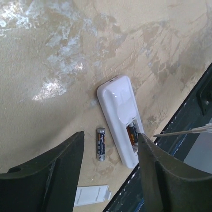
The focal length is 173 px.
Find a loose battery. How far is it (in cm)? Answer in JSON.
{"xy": [100, 143], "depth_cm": 21.3}
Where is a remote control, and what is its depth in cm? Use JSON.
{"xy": [117, 112], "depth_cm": 20.8}
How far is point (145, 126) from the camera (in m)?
0.281
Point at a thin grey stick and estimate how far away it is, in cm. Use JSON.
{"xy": [196, 129], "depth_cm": 17.9}
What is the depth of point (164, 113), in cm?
31.4
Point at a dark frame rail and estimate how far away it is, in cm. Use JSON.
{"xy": [192, 112], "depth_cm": 37.9}
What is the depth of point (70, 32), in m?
0.173
